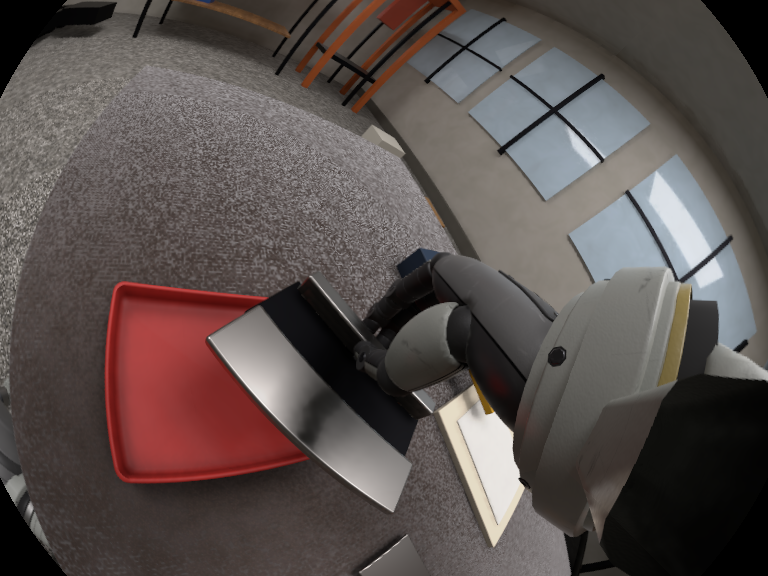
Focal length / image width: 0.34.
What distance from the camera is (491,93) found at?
9.574ft

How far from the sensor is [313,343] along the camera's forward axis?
0.145m

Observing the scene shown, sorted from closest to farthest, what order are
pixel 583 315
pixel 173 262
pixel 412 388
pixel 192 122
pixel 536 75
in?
pixel 583 315
pixel 412 388
pixel 173 262
pixel 192 122
pixel 536 75

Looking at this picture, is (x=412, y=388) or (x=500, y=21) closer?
(x=412, y=388)

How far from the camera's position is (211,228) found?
0.780 feet

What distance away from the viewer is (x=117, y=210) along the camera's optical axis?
0.155 metres

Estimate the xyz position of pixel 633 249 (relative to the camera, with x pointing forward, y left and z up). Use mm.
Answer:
(1895, -2780, 429)

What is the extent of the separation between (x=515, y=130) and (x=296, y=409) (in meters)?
3.931

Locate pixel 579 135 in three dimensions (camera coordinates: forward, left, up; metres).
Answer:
(2.164, -2.440, 1.903)

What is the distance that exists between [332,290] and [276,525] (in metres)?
0.205

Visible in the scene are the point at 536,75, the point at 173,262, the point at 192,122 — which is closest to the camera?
the point at 173,262

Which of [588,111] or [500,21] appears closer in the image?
[588,111]

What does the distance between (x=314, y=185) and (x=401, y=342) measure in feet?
1.306

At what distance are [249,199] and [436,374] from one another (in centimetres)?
32.5

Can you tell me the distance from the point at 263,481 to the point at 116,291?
193 millimetres

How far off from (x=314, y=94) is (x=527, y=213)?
3499 mm

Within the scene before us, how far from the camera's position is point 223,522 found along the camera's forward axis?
0.364ft

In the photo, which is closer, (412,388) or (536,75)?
(412,388)

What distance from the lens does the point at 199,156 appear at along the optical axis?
26.2 centimetres

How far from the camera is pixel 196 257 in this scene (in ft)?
0.694

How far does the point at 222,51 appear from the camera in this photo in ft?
6.570

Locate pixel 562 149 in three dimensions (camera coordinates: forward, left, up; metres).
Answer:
(2.375, -2.248, 1.744)

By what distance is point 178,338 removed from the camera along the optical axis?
0.540ft
